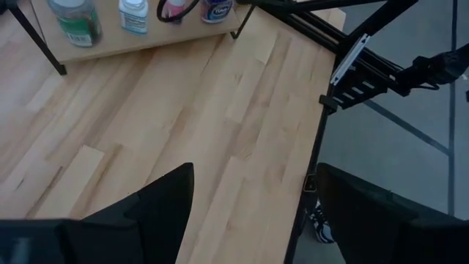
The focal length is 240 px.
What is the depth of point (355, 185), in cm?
8.1
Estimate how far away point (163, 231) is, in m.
0.07
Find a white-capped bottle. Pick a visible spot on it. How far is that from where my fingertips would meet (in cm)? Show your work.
Where the fingertips would meet: pixel (258, 175), depth ≈ 11.0 cm
White-capped bottle: pixel (135, 15), depth ≈ 43.7 cm
Forward = object depth − fingertip depth = 43.7 − 11.0 = 32.7 cm
Right of the fingertips ≈ -19.6 cm
Down from the fingertips ≈ -24.0 cm
Total distance = √(forward² + right² + down²) = √(32.7² + (-19.6)² + (-24.0)²) = 45.0 cm
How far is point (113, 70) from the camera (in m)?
0.50
